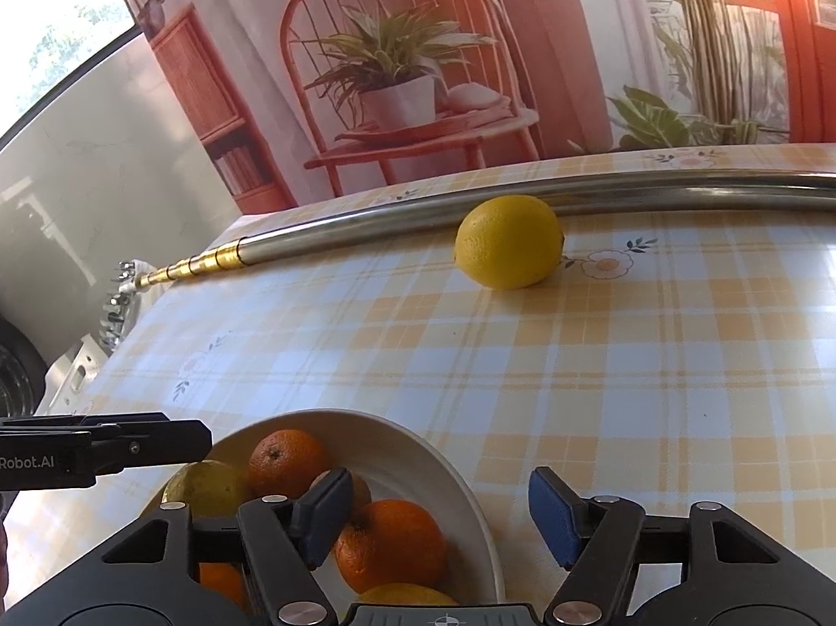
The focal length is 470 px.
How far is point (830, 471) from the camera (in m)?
0.127
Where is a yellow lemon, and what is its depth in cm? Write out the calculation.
Location: (509, 242)
Edge pixels: (455, 242), (562, 242)
Apparent size = 562 − 455 = 107 px
Real size ≈ 5.9 cm
Distance from the camera = focal length × real size ÷ apparent size = 470 × 5.9 ÷ 107 = 25.9 cm
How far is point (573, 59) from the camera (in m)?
0.542
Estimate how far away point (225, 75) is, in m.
0.710
